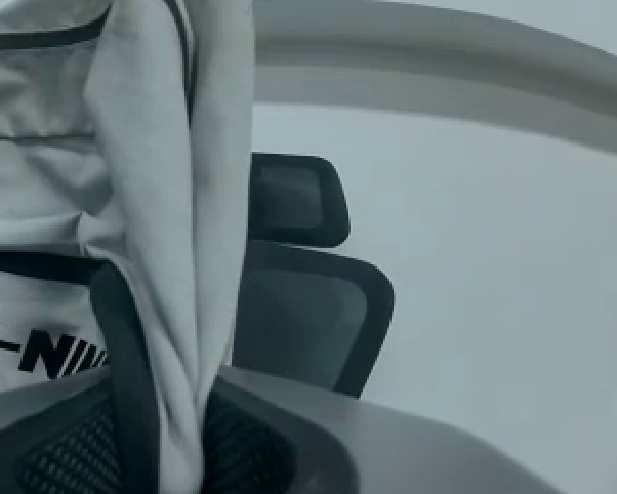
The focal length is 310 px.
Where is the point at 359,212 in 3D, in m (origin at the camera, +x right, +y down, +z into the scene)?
(0.102, -0.067, 0.651)

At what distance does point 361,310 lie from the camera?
54.9 cm

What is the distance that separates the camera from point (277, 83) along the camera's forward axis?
0.62 meters

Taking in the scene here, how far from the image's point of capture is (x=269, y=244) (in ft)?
1.80

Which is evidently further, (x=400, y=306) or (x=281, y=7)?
(x=400, y=306)

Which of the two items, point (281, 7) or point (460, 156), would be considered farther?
point (460, 156)

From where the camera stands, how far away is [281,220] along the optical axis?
21.76 inches

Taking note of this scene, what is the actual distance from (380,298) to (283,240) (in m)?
0.19

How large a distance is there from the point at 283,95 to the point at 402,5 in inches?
11.48

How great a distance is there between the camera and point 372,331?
0.55 metres

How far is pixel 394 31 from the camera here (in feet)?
1.91

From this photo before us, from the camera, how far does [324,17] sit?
0.54 metres

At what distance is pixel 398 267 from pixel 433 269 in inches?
2.91

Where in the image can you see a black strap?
(128, 378)

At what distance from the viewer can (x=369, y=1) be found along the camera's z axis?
49.1 cm

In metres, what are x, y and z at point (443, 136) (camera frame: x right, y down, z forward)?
(0.294, -0.217, 0.661)

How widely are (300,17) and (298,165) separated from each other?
30.5 cm
